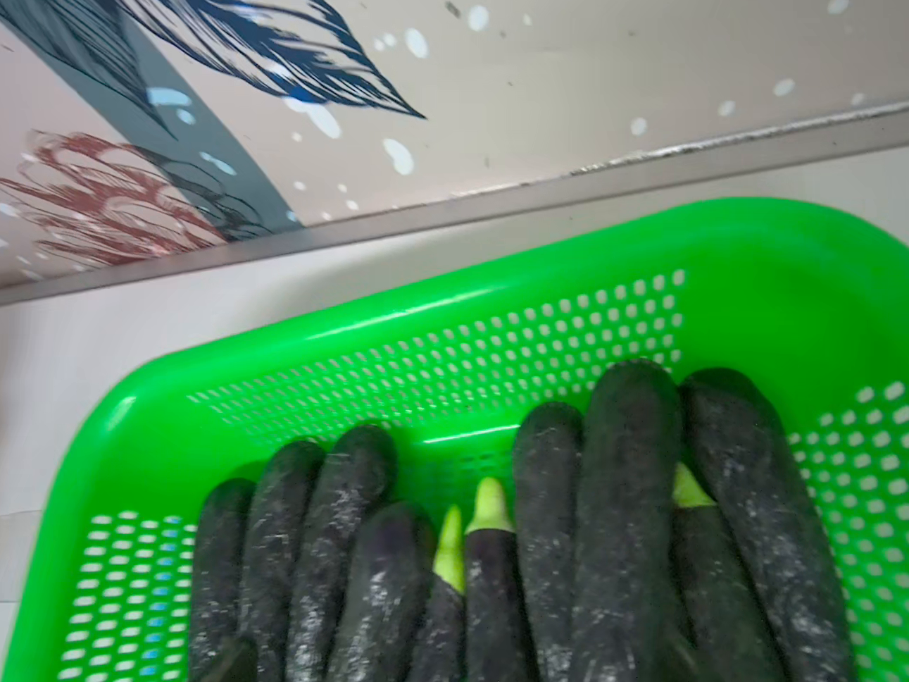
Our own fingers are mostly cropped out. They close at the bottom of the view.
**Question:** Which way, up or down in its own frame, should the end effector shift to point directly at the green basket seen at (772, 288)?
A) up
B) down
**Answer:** A) up

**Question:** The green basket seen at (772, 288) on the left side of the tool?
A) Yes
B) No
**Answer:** B) No

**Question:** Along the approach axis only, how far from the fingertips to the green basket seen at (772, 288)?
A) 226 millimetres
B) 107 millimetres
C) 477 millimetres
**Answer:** B) 107 millimetres

